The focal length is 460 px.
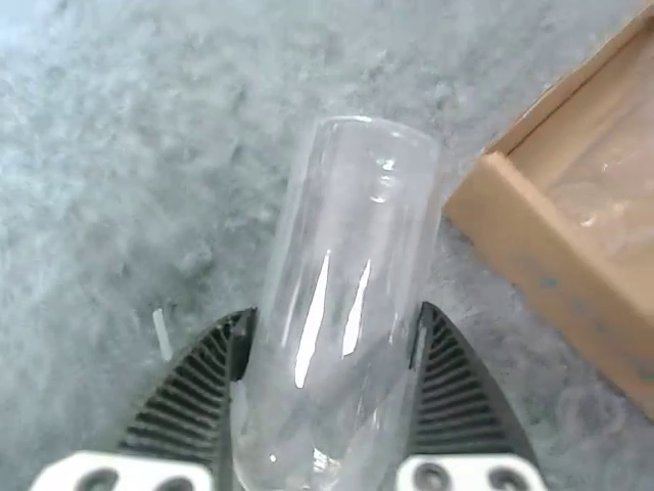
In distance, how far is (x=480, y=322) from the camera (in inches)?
7.59

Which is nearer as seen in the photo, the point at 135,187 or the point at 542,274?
the point at 542,274

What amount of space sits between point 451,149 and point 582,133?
0.214 ft

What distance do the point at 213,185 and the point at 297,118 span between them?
52mm

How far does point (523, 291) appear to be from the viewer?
19.3 centimetres

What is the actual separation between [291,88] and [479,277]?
0.13 m

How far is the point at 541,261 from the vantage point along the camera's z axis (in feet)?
0.55

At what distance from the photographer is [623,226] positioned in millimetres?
210

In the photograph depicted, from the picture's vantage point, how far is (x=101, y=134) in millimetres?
229

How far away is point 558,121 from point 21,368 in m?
0.27

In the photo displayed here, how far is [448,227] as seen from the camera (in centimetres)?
20.5

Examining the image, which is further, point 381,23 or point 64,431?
point 381,23

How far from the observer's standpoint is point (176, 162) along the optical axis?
0.726 feet

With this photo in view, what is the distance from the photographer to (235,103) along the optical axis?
23.1 centimetres

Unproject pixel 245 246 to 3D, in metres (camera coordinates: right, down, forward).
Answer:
(-0.041, 0.000, 0.205)

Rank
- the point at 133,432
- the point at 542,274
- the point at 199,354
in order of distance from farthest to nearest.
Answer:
the point at 542,274, the point at 199,354, the point at 133,432

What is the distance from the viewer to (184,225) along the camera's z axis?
0.21 meters

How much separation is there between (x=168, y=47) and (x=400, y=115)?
0.13m

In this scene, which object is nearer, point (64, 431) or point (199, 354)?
point (199, 354)

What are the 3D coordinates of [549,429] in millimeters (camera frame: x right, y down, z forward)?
(83, 71, 181)

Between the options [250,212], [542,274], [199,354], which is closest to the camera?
[199,354]

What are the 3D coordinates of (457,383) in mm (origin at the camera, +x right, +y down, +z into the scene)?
(26, 29, 100)

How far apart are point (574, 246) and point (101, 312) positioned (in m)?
0.19
